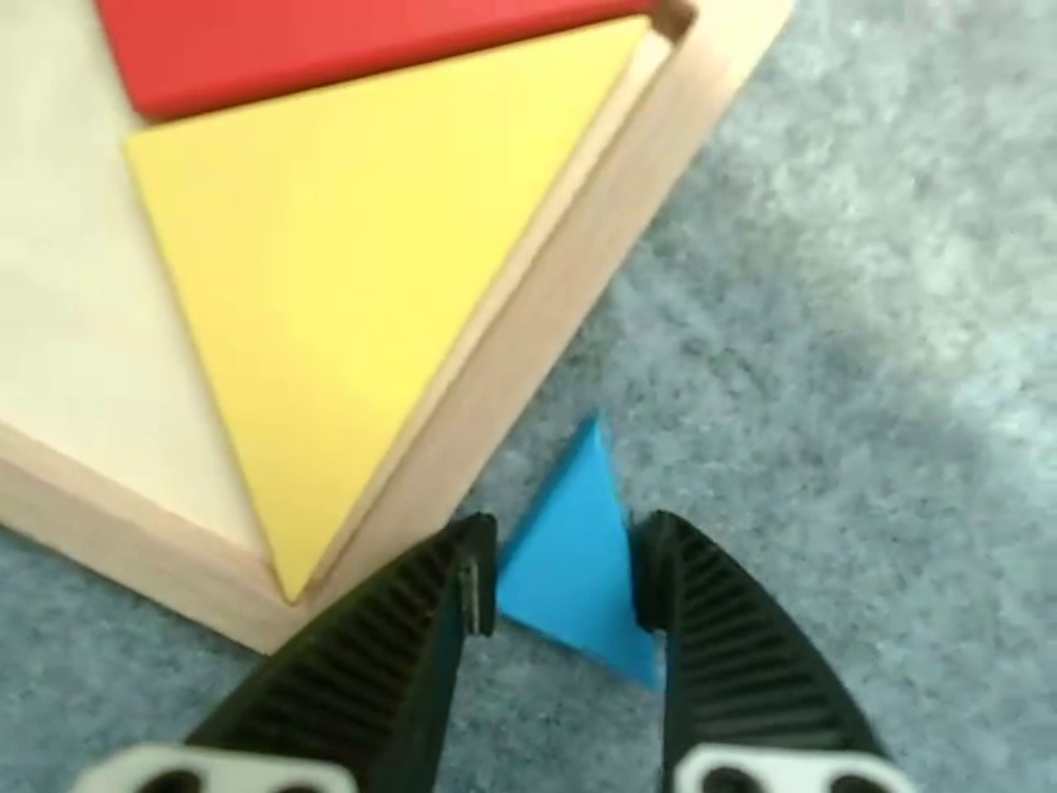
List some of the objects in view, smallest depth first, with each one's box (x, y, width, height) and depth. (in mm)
- red block: [96, 0, 560, 119], 92 mm
- yellow triangle block: [129, 17, 518, 583], 99 mm
- wooden tray: [0, 0, 791, 651], 113 mm

